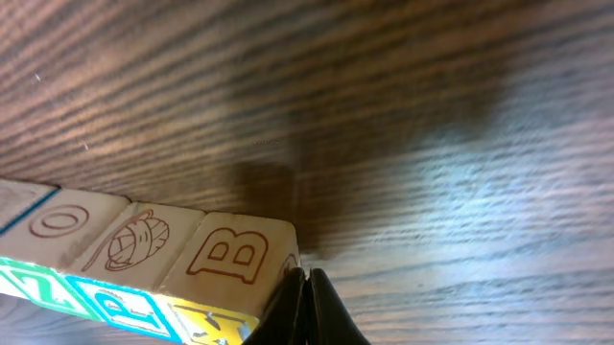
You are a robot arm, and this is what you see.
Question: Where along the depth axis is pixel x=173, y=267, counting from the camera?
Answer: Its depth is about 85 mm.

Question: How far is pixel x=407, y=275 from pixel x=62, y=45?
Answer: I get 112 mm.

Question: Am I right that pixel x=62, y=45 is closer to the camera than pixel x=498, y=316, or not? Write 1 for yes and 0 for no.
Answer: 1

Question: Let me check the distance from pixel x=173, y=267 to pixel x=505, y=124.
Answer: Around 87 mm.

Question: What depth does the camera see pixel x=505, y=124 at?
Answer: That's 60 mm.

